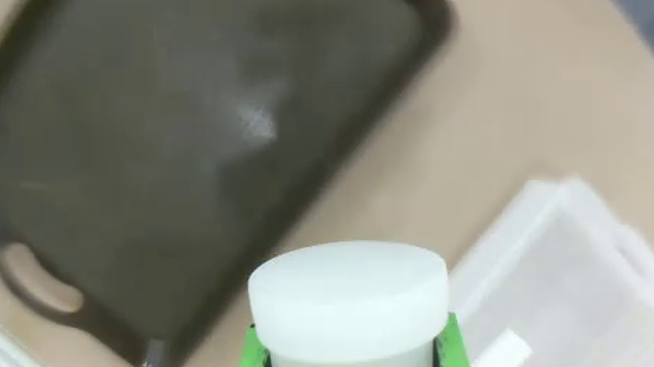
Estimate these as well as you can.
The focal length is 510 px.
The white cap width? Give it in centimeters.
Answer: It measures about 4.8 centimetres.
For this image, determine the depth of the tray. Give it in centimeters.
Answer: Looks like 35.5 centimetres.
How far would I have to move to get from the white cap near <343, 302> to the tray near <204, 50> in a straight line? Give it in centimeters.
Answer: Approximately 31.0 centimetres.
